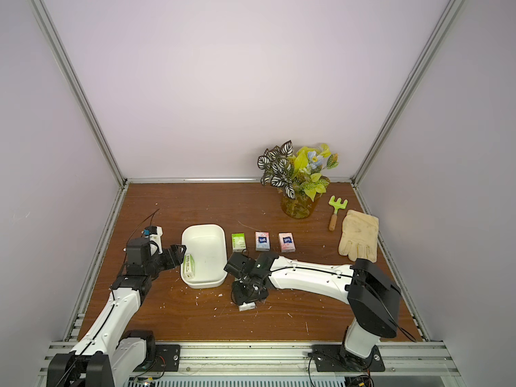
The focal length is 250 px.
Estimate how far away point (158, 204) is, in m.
1.159
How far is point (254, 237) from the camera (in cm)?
101.9
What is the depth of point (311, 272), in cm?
52.2
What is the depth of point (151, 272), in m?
0.708
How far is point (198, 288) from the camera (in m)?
0.887
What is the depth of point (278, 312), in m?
0.841
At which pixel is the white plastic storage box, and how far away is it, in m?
(204, 262), 0.955 m
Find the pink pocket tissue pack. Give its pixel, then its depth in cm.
(286, 239), 98.4 cm
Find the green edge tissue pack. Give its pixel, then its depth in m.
(189, 266), 0.891 m
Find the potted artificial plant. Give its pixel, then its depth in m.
(300, 178), 0.930 m
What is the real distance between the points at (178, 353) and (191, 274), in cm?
24.2
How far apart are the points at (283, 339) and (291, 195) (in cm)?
47.3
